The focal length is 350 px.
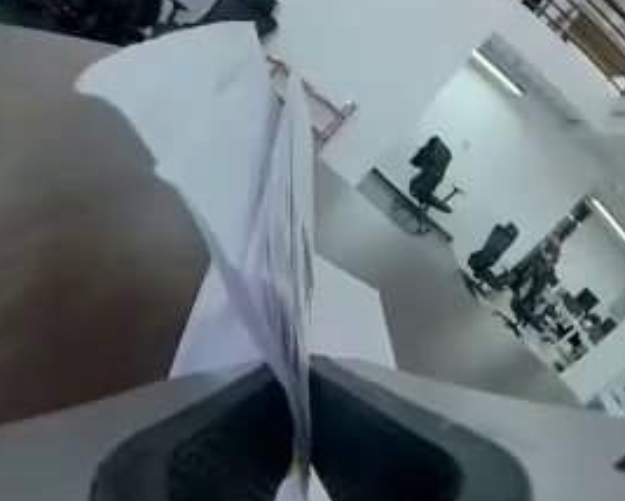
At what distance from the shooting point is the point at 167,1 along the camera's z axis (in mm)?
2119

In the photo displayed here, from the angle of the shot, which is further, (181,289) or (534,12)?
(534,12)

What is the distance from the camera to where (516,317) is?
5.058 m

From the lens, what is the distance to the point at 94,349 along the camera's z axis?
0.536ft

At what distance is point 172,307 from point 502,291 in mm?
5827

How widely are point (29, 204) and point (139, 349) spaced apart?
116 millimetres

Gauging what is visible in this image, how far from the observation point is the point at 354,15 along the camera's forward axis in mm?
2256

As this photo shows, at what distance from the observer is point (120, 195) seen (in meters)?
0.247

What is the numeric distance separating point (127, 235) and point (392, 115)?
264.2 centimetres

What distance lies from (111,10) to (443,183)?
4.463m

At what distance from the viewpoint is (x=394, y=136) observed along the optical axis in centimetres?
261.7

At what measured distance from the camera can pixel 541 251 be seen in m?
4.983

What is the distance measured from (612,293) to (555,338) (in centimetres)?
135.2

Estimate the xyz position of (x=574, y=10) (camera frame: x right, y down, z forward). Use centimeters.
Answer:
(332.1, -279.4, 318.6)

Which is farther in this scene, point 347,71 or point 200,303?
point 347,71

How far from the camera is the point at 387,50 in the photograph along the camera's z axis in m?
2.343

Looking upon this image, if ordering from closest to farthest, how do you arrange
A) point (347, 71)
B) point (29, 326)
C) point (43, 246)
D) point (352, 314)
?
1. point (29, 326)
2. point (43, 246)
3. point (352, 314)
4. point (347, 71)

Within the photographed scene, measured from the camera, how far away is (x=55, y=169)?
0.214m

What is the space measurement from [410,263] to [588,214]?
578.5 cm

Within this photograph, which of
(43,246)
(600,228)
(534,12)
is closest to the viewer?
(43,246)

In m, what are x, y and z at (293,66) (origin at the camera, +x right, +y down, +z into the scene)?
(-0.133, -1.408, 2.466)

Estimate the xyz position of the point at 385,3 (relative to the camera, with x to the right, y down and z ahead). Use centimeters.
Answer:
(56.9, -180.2, 219.4)

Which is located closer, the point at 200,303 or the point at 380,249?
the point at 200,303
